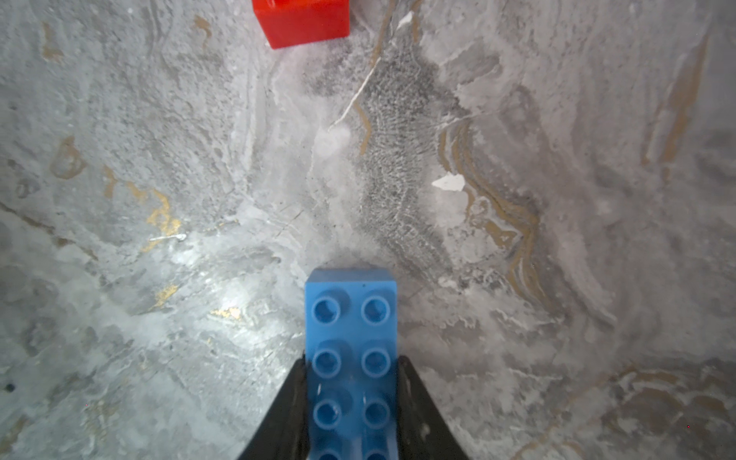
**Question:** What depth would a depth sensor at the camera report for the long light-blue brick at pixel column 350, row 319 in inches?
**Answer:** 3.4 inches

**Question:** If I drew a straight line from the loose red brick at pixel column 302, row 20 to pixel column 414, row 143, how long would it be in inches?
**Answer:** 2.3 inches

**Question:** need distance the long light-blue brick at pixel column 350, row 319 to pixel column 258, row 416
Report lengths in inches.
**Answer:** 2.7 inches

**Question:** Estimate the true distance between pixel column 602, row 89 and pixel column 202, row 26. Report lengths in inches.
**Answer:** 6.4 inches

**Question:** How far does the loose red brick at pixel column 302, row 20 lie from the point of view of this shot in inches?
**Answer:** 3.6 inches

